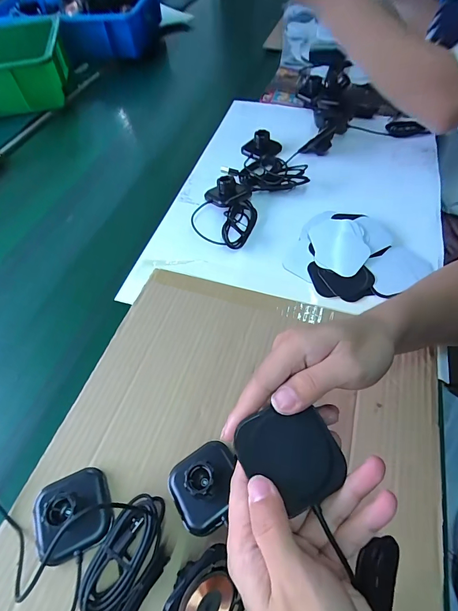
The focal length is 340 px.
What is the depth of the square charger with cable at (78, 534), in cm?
26.8
